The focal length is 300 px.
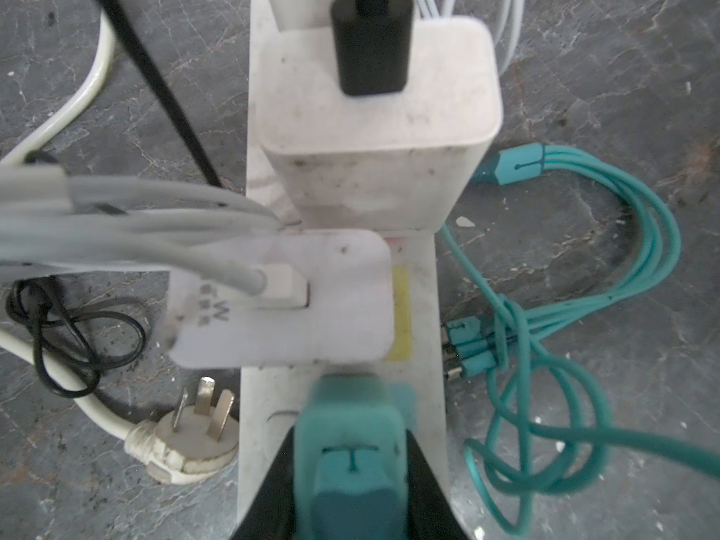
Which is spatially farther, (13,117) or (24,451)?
(13,117)

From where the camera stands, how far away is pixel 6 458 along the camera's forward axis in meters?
0.140

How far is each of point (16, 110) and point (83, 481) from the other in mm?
187

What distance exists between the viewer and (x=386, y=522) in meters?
0.061

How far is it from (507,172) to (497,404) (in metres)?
0.098

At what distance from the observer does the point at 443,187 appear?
3.38 inches

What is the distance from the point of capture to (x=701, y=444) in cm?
13.4

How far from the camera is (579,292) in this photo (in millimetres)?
144

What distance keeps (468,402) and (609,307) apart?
7.9 cm

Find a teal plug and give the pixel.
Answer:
(347, 420)

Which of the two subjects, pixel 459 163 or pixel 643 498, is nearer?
pixel 459 163

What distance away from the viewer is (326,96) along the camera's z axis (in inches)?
2.81

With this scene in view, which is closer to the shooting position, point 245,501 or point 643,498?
point 245,501

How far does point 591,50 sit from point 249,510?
23.4 centimetres

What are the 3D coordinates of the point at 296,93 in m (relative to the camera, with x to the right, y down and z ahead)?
(-0.015, -0.039, 0.072)

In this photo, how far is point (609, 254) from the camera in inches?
5.74

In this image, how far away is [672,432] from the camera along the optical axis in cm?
13.5

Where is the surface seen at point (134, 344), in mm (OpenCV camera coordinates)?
(-110, 34, 146)
